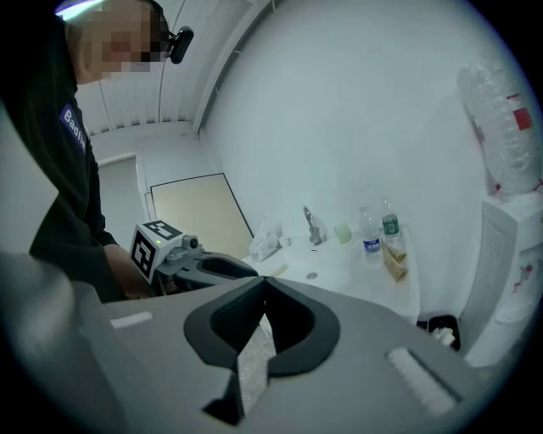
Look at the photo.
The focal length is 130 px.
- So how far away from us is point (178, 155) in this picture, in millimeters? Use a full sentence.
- The range from the camera to point (178, 155) is 1535 millimeters.
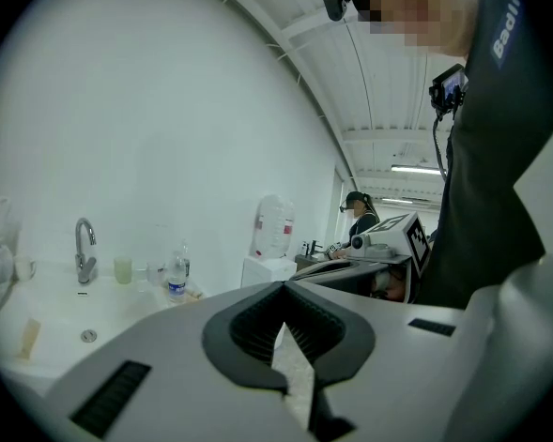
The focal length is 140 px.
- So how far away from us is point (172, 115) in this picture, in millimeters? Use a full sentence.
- The range from the camera to point (172, 115) is 500 millimeters.
